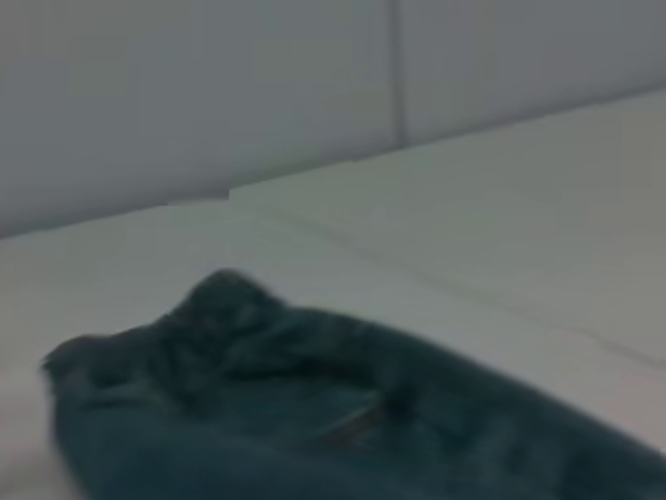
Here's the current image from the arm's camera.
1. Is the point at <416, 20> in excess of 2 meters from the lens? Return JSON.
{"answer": false}
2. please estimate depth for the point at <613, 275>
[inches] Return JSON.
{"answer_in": 28.0}
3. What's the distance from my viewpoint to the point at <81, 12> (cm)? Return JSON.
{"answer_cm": 85.7}
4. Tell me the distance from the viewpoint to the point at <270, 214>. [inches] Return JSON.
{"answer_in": 34.7}
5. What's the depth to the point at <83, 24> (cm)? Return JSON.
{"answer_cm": 86.0}
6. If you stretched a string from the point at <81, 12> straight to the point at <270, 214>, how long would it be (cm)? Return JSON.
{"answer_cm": 20.9}
